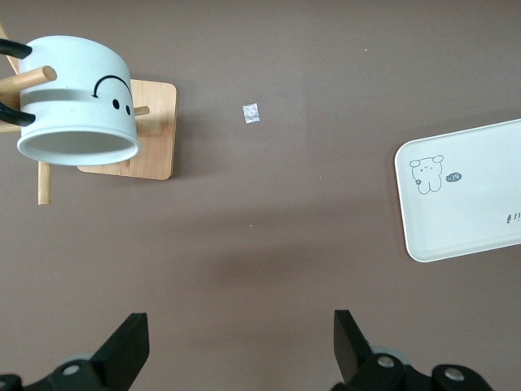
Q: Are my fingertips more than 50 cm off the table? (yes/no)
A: no
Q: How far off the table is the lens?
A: It's 54.6 cm up.
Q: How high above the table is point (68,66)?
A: It's 29.2 cm up.
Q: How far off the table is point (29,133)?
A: It's 29.3 cm up.
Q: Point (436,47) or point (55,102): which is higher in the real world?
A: It's point (55,102).
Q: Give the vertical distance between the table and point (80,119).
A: Its height is 29.3 cm.
